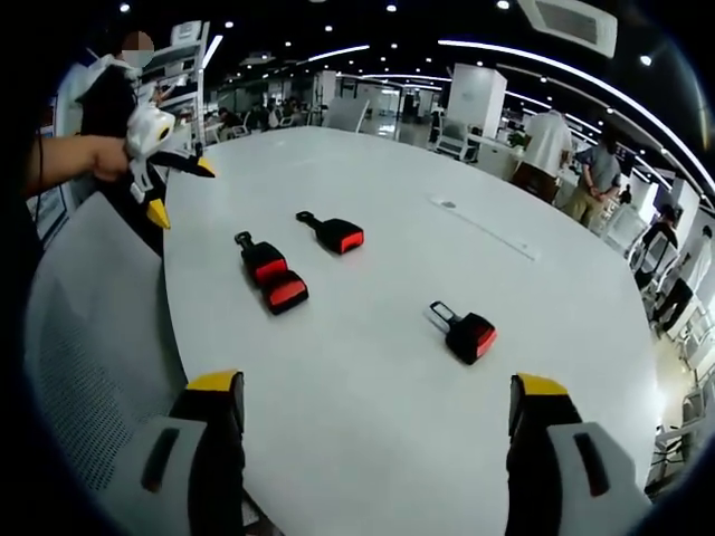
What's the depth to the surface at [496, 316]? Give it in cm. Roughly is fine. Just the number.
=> 29
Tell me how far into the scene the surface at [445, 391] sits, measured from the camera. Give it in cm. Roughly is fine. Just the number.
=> 21
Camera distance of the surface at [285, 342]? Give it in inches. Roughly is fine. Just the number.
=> 9
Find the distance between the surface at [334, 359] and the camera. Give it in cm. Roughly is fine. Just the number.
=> 23
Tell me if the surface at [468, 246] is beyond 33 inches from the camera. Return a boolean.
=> False
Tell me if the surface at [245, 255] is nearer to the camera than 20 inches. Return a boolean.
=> True
